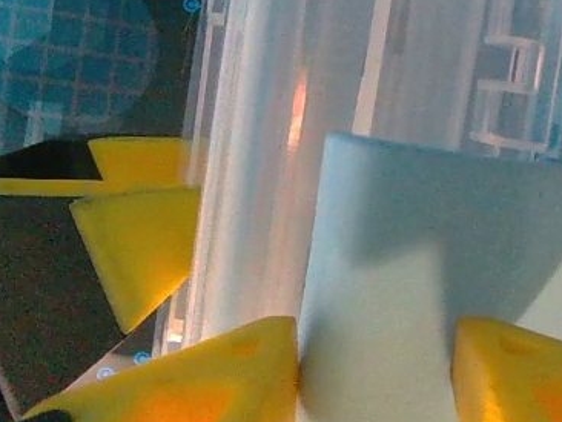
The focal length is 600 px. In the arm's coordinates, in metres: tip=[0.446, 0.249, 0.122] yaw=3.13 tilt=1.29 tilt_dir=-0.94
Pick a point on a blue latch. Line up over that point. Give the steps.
Blue latch: pixel (429, 257)
Where the gripper would land: (418, 348)
Offset right in the picture ≈ 0.011 m
Offset up in the picture ≈ 0.012 m
Picture right, in the arm's axes = (cos(yaw), sin(yaw)) = (cos(3.13), sin(3.13)) = (-1.000, 0.012)
Picture up, in the arm's axes = (-sin(yaw), cos(yaw)) = (-0.012, -1.000)
Move = offset right · picture right + offset up · picture up = 0.011 · (-1.000, 0.012) + 0.012 · (-0.012, -1.000) = (-0.011, -0.012) m
Goal = tip + move = (0.446, 0.249) + (-0.011, -0.012) = (0.435, 0.237) m
Length of the move = √((-0.011)² + (-0.012)²) = 0.016 m
Already lined up (within 0.02 m)? 0.016 < 0.02, so yes
